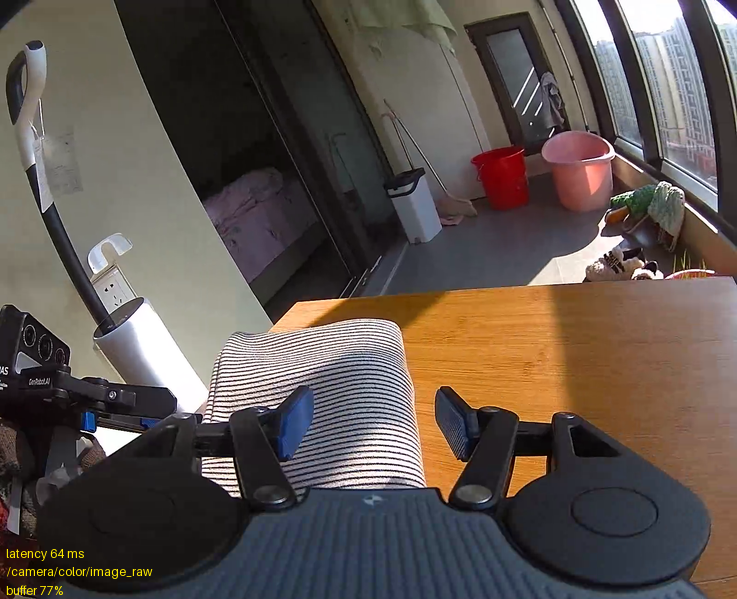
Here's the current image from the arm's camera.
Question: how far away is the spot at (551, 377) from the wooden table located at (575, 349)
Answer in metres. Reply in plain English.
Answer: roughly 0.03 m

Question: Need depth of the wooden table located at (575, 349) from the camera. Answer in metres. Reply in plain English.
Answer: Estimated at 0.24 m.

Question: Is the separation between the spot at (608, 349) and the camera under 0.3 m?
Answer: yep

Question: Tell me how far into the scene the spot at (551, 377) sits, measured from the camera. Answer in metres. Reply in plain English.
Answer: It's about 0.23 m away.

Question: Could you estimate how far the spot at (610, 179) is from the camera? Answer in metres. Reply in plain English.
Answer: Depth: 1.38 m.

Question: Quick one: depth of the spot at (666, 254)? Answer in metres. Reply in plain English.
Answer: Approximately 0.95 m.

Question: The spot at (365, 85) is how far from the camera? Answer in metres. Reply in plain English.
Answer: Around 1.94 m.

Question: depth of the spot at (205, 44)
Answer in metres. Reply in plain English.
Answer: Roughly 1.19 m.

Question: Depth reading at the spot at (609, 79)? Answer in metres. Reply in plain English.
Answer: Around 1.29 m.

